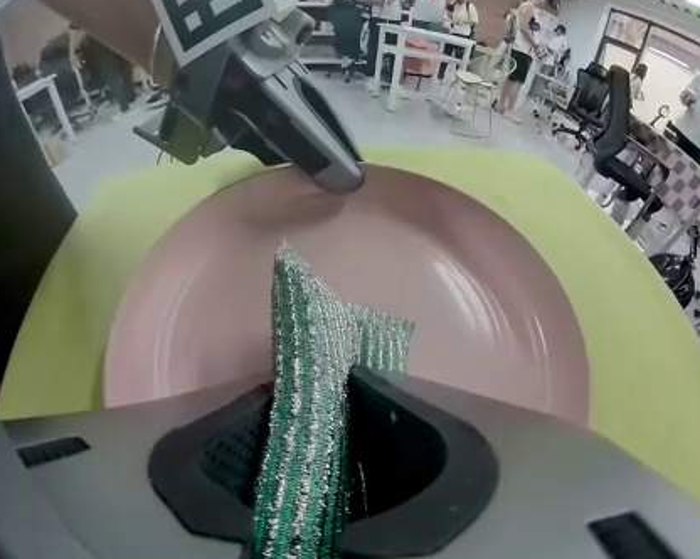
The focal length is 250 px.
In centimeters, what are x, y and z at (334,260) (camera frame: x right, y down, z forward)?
(-1.1, -1.4, 18.1)

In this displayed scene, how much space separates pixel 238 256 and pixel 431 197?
153 millimetres

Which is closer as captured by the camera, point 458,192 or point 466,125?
point 458,192

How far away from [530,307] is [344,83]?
11.385 feet

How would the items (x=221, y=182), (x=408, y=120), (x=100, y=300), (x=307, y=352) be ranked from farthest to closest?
(x=408, y=120), (x=221, y=182), (x=100, y=300), (x=307, y=352)

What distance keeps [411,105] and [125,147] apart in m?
2.999

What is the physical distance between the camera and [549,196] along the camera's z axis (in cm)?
26.9

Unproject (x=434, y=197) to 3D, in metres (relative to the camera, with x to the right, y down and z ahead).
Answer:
(0.068, -0.063, 0.189)

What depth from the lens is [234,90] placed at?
4.50 inches

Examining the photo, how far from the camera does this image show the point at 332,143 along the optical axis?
0.157 metres

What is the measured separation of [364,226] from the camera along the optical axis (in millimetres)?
193

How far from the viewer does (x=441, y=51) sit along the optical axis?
200.5cm

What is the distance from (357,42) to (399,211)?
4142 mm

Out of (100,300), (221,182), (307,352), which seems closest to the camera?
(307,352)

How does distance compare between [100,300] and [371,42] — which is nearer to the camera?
[100,300]

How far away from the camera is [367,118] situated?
2111 mm

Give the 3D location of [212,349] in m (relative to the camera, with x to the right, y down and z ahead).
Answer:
(-0.083, 0.045, 0.142)

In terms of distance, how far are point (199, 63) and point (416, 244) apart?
18.9 cm

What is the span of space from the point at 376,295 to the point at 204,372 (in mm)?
120

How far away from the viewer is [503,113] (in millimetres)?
2701

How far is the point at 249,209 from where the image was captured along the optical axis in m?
0.168

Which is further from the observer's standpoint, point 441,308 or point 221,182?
point 221,182

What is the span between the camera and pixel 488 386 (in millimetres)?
153
